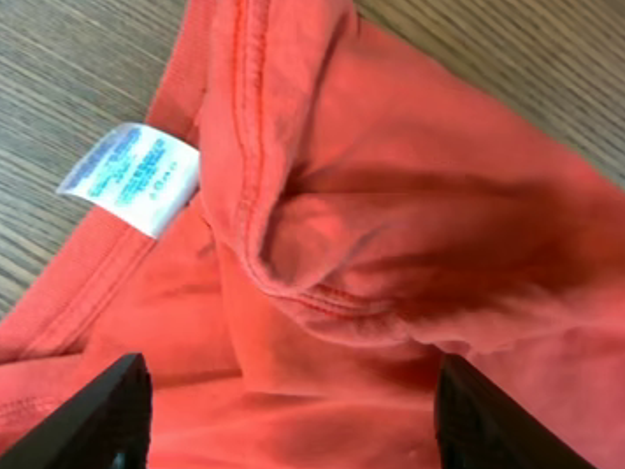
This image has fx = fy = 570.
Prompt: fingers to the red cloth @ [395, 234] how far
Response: 9.4cm

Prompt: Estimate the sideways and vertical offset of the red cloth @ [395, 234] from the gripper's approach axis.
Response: right by 3.2cm, down by 2.3cm

